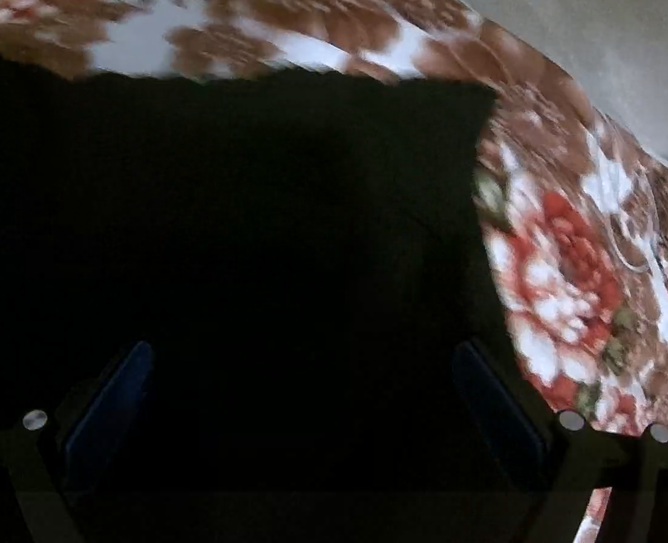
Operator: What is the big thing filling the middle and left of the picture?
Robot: It is a very dark, nearly black piece of cloth.
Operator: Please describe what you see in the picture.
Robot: A gripper with dark blue pads is over a very dark piece of fabric, which is spread on a cover printed with red, white and brown flowers.
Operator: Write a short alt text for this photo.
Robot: A dark cloth lies on a flower-patterned cover, with gripper fingers at the bottom of the view.
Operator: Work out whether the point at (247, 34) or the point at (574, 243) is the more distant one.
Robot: The point at (574, 243), it's more distant.
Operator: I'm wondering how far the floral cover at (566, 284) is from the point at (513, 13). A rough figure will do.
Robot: approx 0.29 m
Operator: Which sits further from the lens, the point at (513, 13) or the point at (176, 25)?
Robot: That's the point at (513, 13).
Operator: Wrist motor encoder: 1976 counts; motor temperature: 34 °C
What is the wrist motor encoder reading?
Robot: 1976 counts
